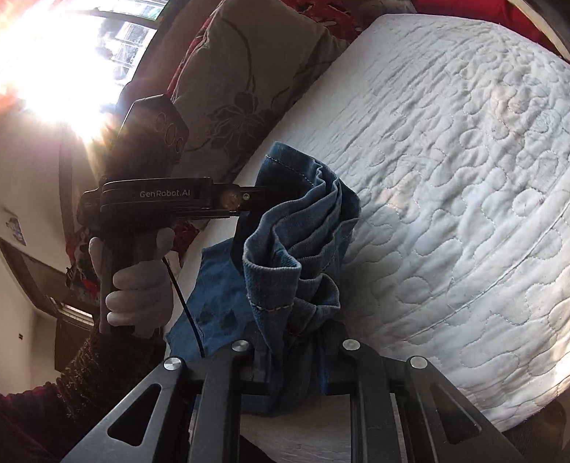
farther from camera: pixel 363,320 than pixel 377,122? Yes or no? No
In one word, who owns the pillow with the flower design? Unknown
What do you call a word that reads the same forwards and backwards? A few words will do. A palindrome
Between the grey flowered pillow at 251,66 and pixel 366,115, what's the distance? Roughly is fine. 11 inches
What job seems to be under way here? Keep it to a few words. Handling or folding laundry
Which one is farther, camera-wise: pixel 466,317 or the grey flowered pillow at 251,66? The grey flowered pillow at 251,66
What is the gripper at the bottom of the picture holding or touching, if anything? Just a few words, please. Folded blue denim fabric
